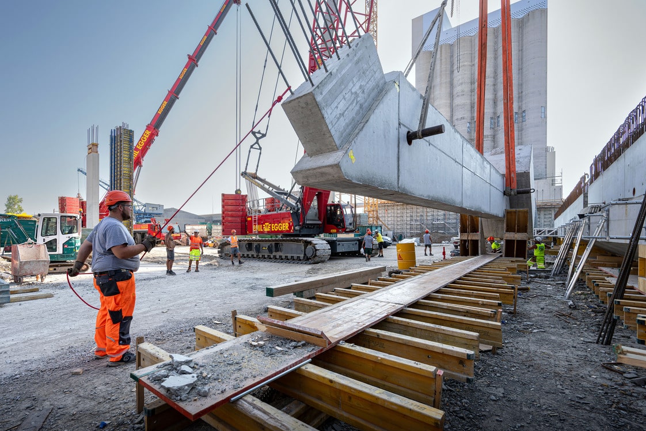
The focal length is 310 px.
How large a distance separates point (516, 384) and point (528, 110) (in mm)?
40380

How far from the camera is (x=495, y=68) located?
36181 mm

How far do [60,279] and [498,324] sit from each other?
42.3ft

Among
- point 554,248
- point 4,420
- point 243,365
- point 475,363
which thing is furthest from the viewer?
point 554,248

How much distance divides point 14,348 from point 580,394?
6357 mm

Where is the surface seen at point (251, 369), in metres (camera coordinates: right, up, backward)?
(-0.44, -0.95, -1.91)

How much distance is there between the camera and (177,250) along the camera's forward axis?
77.9 ft

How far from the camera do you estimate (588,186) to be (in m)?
12.2

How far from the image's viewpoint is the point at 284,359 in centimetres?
201

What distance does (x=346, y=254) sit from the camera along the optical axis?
1846 cm

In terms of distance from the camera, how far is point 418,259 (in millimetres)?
15505

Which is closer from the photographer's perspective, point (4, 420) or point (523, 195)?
point (4, 420)

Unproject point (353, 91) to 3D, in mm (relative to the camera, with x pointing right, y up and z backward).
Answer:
(295, 1170, -2954)

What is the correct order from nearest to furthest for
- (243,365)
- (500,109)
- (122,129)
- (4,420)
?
(243,365) → (4,420) → (122,129) → (500,109)

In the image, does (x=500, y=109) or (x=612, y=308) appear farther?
(x=500, y=109)

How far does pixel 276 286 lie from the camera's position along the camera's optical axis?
481 centimetres

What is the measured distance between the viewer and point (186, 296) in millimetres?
7112

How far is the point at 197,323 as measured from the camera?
16.1 ft

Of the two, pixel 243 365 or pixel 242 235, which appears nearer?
pixel 243 365

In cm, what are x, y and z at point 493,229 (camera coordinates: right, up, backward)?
(600, -49, -1073)

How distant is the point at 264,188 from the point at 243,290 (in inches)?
342

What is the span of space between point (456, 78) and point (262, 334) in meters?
43.9

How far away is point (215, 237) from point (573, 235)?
34.4 metres
